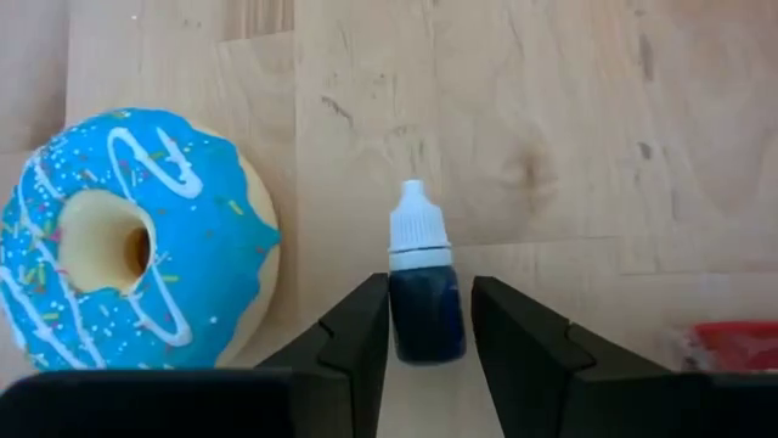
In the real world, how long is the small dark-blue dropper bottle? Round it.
About 5 cm.
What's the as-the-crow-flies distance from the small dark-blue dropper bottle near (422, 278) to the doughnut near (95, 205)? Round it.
About 9 cm.
